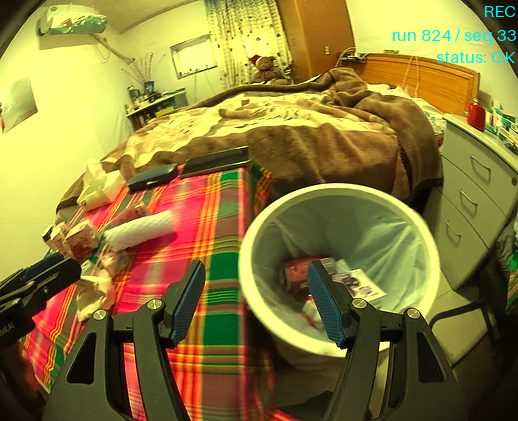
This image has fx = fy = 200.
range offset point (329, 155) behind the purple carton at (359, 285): 34.0 centimeters
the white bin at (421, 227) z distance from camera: 18.7 centimeters
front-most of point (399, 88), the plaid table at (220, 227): the plaid table at (220, 227)
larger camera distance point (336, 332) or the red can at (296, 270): the red can at (296, 270)
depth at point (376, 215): 25.9 centimeters
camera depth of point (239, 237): 25.6 centimeters
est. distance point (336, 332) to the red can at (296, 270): 22.7 centimeters
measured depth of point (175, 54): 184.3 centimeters
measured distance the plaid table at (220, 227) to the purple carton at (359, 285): 20.6 centimeters
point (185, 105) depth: 222.3 centimeters
